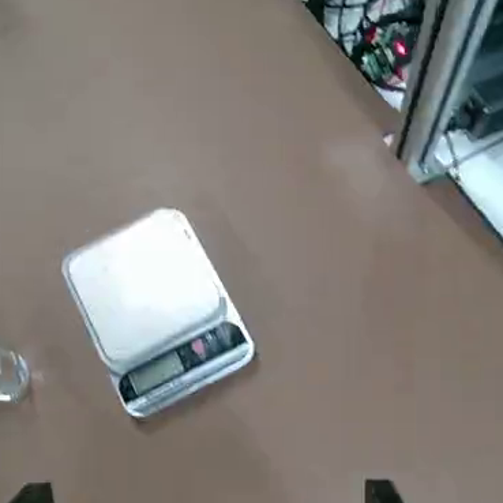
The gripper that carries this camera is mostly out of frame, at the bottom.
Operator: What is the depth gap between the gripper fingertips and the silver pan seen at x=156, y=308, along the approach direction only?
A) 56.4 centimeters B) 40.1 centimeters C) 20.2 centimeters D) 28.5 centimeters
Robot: B
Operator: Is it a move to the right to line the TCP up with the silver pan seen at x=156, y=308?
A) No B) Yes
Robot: A
